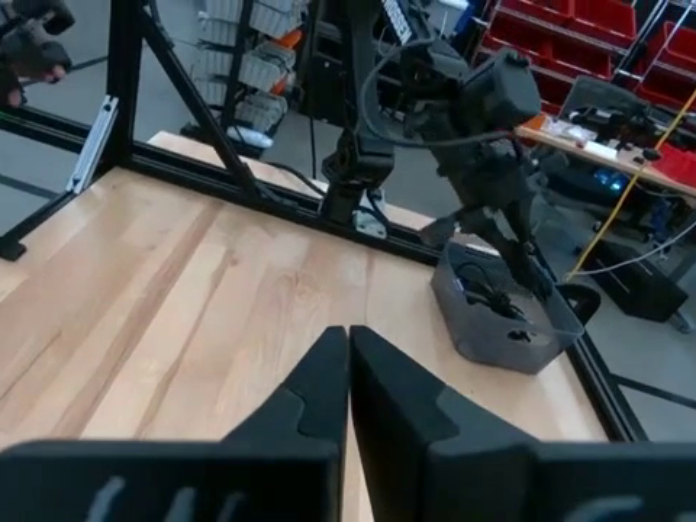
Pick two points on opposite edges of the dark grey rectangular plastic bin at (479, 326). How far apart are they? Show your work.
Physical size ≈ 18.6 cm
Opposite edges: (432, 278), (559, 353)
Apparent size = √((559 - 432)² + (353 - 278)²) = 147 px
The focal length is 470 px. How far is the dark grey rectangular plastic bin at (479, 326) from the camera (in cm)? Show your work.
Distance from the camera = focal length · physical size / apparent size = 470 · 18.6 / 147 = 59.5 cm
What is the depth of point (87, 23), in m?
3.718
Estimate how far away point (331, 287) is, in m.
0.620
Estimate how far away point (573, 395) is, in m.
0.578
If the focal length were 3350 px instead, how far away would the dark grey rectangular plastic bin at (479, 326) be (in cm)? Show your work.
Distance from the camera = focal length · physical size / apparent size = 3350 · 18.6 / 147 = 423.9 cm
